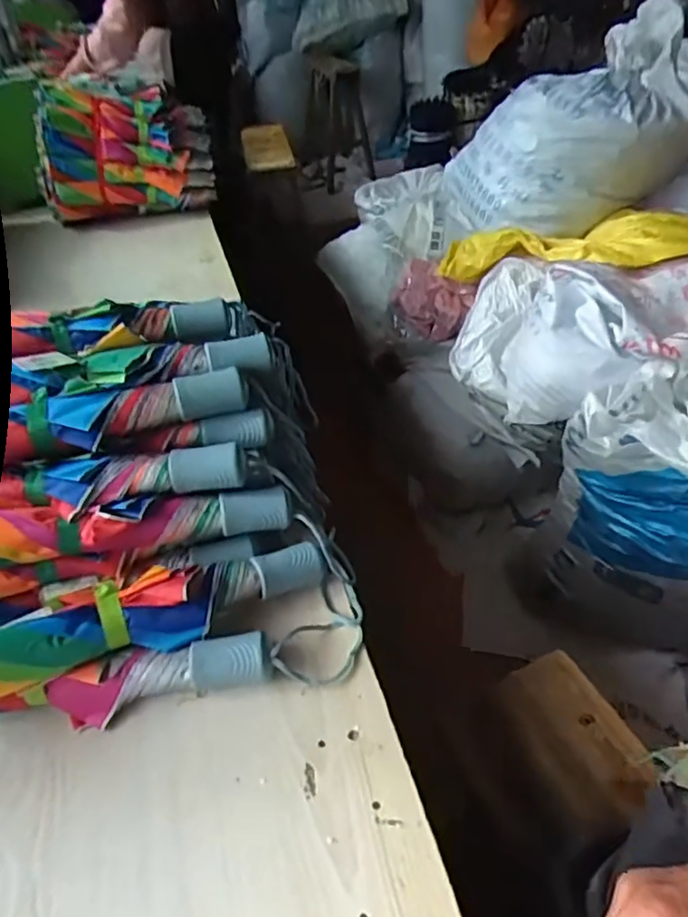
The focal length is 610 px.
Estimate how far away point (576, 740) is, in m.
0.59
